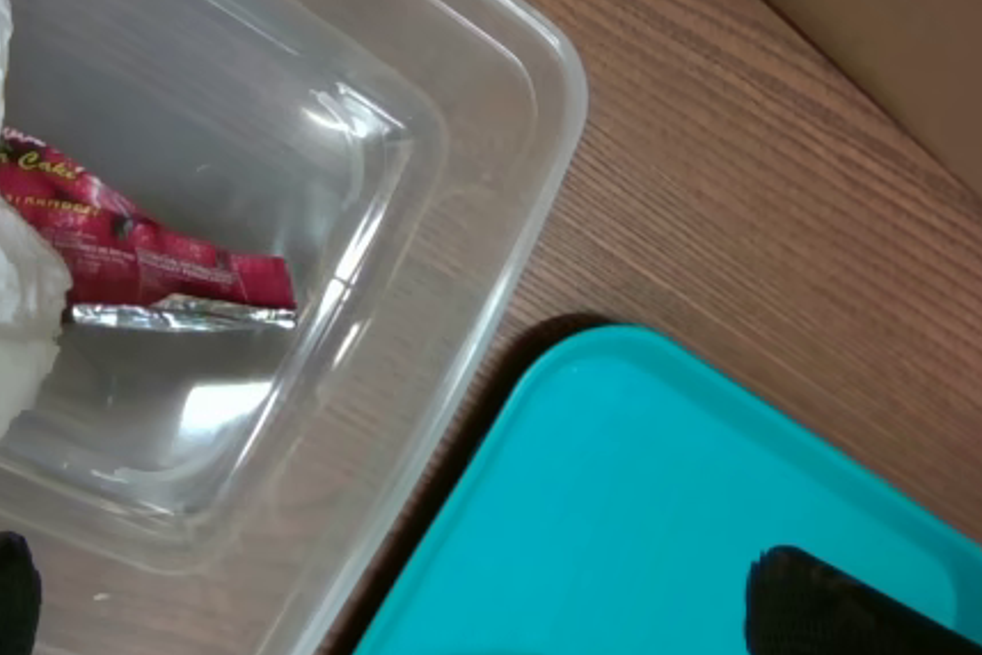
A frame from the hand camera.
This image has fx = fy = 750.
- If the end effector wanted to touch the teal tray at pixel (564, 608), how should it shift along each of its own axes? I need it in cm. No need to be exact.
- Shift 7cm to the right, 18cm down and 16cm forward.
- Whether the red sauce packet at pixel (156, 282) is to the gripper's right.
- No
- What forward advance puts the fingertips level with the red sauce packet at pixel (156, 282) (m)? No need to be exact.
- 0.13m.
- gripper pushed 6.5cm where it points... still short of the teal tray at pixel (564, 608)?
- Yes
